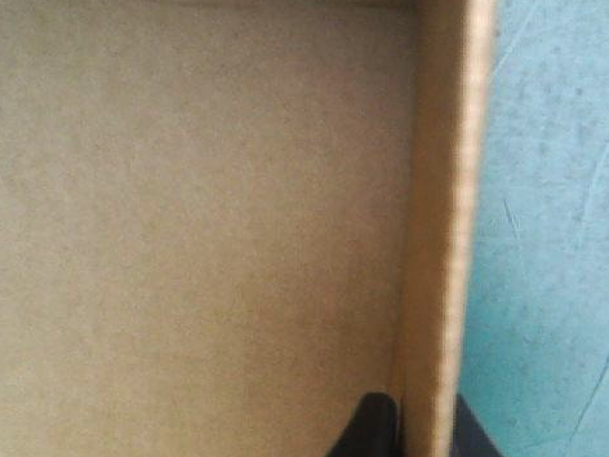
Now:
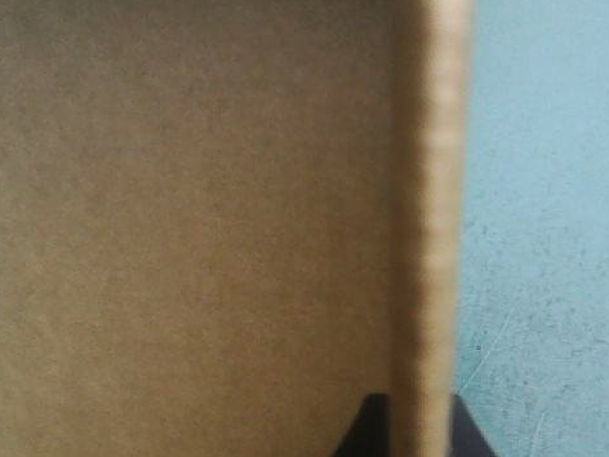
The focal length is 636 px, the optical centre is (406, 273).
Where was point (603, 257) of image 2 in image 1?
out of view
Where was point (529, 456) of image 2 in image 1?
[581, 213]
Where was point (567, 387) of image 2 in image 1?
out of view
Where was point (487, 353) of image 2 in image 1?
[506, 33]
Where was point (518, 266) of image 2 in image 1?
out of view
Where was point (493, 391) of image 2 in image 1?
[518, 105]
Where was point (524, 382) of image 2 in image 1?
[575, 85]
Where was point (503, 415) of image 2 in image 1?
[537, 146]
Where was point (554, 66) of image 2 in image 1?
out of view
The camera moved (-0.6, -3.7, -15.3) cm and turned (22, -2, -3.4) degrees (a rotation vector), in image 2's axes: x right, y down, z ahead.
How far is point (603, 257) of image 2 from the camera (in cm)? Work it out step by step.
Match in image 1: out of view, so can't triangulate
Estimated depth ≈ 36.9 cm
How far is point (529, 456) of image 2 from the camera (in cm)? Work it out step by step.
Match in image 1: (581, 213)
Lens distortion: small
With the camera's turn undone = (581, 213) rotated by (-22, 2, 3.4) degrees = (609, 475)
Shift in x = 609 - 529 = 80 px
Pixels from centre = 609 - 406 = 203 px
Depth = (focal length * move right - pixels from centre * move ahead) / shift = (636 * (-0.6) - 203 * (-15.3)) / 80 = (-381.6 - (-3105.9)) / 80 = 2724.3 / 80 = 34.1 cm
